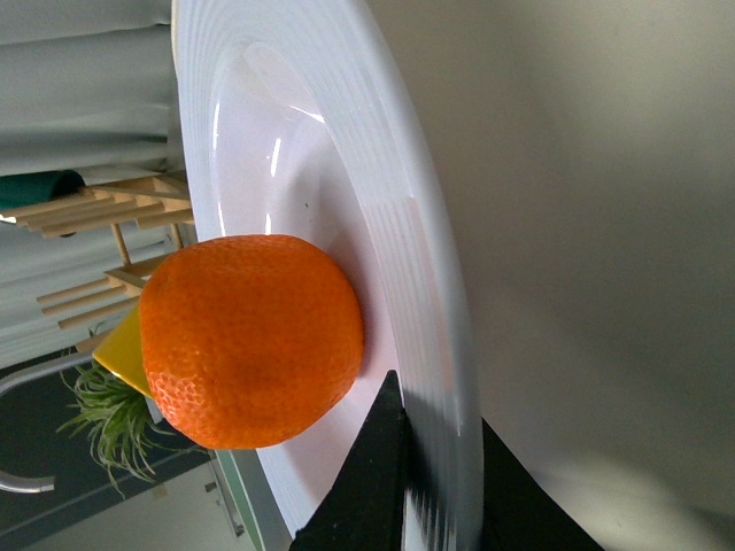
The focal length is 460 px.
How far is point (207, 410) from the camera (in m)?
0.124
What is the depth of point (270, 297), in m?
0.131
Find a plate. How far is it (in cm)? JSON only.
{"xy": [304, 146], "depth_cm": 15.3}
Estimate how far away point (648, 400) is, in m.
0.076
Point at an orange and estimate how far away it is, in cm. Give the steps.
Position in the image: (250, 321)
Endpoints: (143, 350), (361, 332)
Span in the image = √((361 - 143)² + (350 - 332)²) = 219 px
Physical span ≈ 6.5 cm
Depth = focal length · physical span / span in the image = 460 · 6.5 / 219 = 13.7 cm
